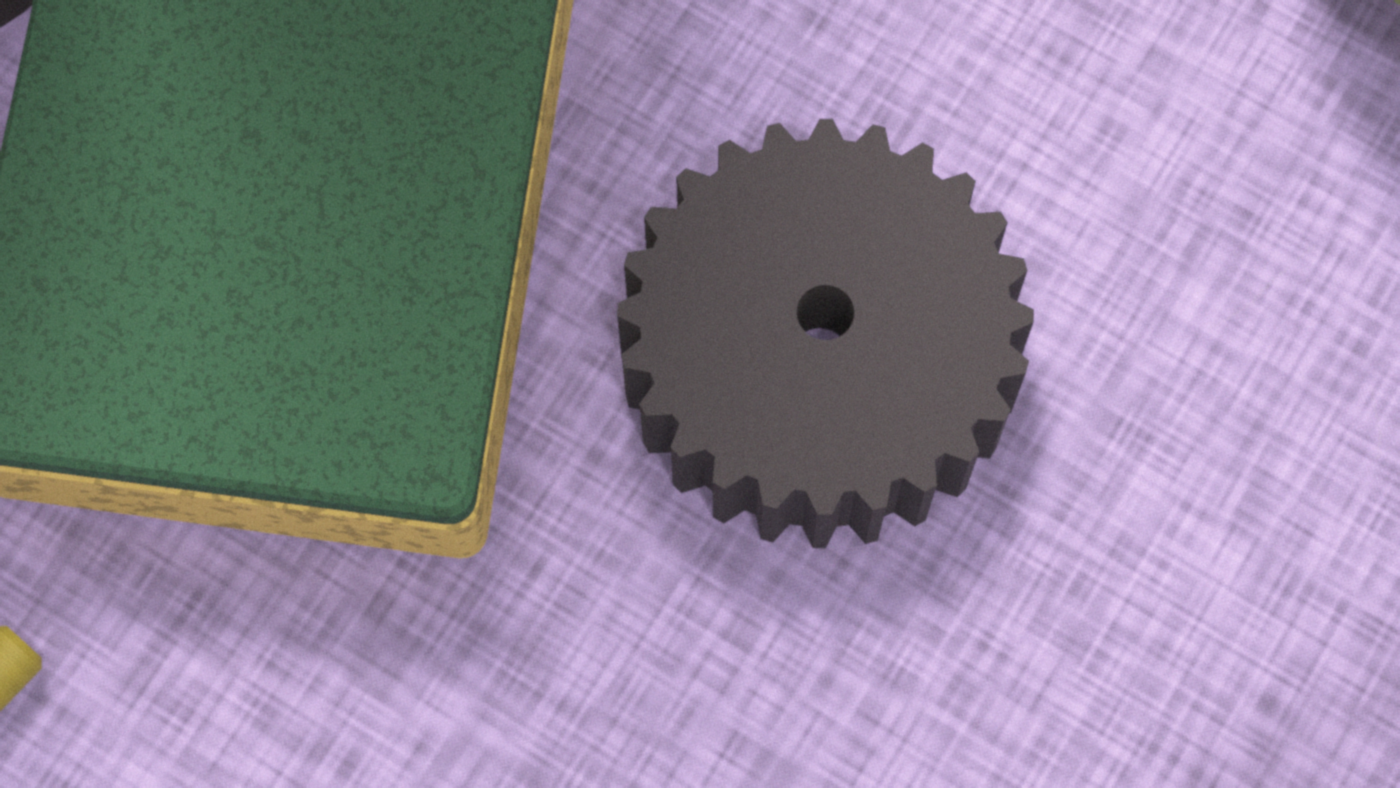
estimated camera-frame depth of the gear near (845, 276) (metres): 0.371
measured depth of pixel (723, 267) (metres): 0.372
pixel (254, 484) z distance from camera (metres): 0.357
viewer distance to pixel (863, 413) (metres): 0.366
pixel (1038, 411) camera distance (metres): 0.386
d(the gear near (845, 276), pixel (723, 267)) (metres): 0.016
